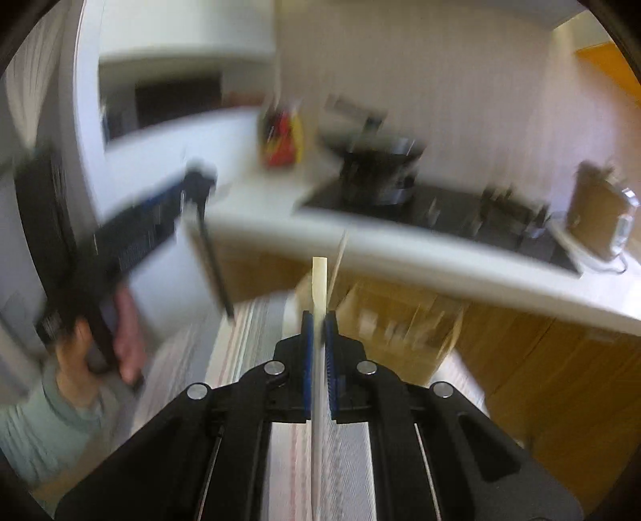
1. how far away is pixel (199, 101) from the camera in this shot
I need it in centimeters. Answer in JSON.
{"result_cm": 87.3}
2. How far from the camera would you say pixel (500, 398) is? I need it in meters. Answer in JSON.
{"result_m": 0.504}
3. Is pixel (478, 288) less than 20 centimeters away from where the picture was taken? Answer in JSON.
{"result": false}
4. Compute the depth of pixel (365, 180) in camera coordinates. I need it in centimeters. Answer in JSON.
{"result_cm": 65.9}
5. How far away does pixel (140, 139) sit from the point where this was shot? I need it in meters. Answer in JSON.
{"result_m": 0.452}
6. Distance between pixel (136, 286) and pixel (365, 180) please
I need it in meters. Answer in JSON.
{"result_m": 0.710}
